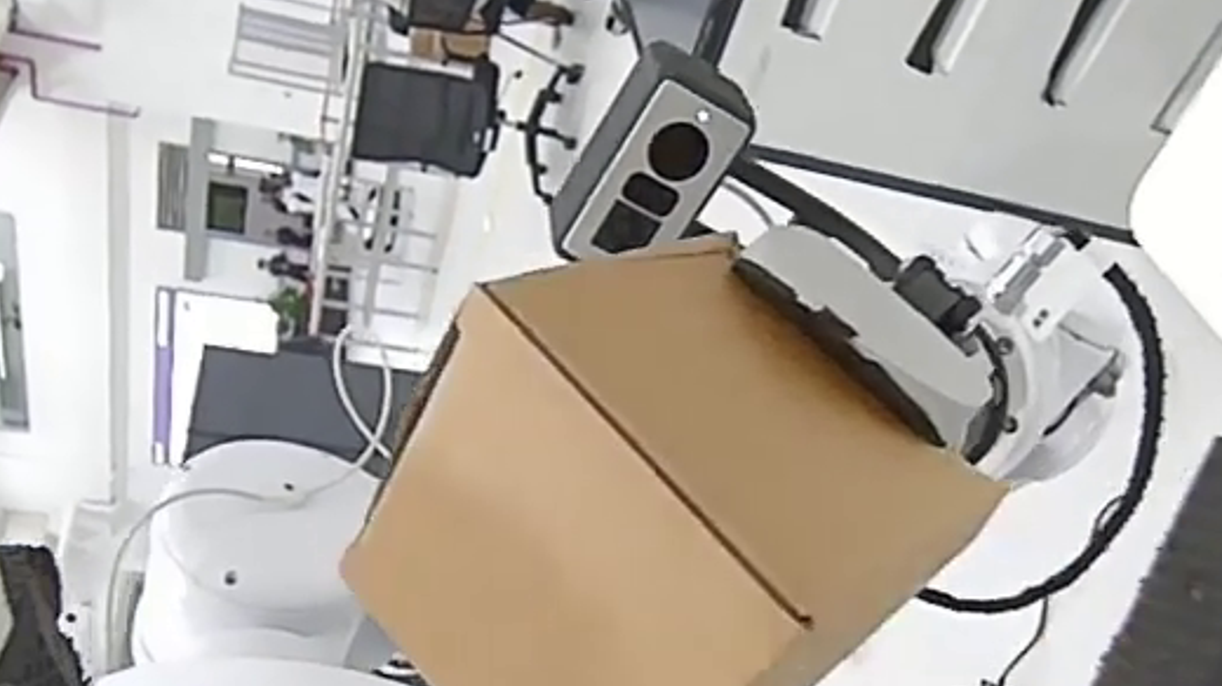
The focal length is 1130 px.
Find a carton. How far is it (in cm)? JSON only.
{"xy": [645, 543], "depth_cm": 17.7}
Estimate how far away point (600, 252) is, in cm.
33.7
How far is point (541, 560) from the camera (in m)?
0.191
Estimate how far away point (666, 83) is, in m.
0.309
